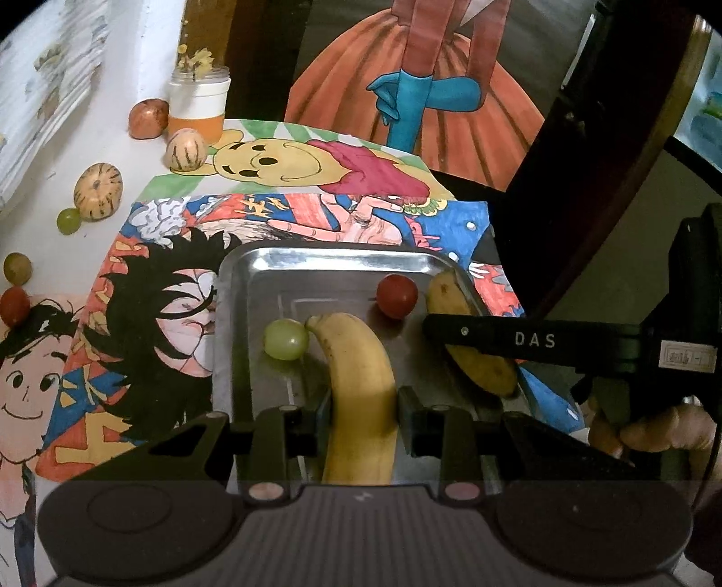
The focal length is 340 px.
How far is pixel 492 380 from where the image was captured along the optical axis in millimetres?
199

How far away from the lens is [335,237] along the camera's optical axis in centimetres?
29.1

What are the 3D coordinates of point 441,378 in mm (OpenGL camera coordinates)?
(54, -45, -221)

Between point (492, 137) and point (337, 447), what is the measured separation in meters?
0.804

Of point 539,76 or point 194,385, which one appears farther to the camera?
point 539,76

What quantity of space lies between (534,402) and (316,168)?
0.348m

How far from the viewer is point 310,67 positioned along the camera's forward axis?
1.788 ft

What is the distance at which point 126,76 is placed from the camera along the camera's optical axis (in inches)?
11.60

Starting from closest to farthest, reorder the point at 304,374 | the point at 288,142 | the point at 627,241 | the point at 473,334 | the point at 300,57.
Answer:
the point at 473,334, the point at 304,374, the point at 288,142, the point at 300,57, the point at 627,241

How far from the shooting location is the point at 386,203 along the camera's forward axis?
31.9 centimetres

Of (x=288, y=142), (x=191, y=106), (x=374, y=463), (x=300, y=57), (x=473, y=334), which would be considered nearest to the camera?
(x=374, y=463)

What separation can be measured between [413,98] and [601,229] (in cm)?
52.5

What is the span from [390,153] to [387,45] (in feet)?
0.934

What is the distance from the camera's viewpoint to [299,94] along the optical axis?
591 mm

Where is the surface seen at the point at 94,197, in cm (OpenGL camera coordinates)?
(-23.4, 10.1, -20.9)

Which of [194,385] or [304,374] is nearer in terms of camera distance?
[194,385]

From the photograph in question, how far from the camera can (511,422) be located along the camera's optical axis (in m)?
0.088

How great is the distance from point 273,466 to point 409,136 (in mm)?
763

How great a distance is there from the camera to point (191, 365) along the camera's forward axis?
17.8cm

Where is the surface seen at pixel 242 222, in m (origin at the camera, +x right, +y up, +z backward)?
(-0.105, 0.079, -0.273)

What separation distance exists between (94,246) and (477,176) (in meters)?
0.821

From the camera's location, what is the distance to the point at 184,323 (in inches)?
7.69

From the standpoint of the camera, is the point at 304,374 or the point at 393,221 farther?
the point at 393,221
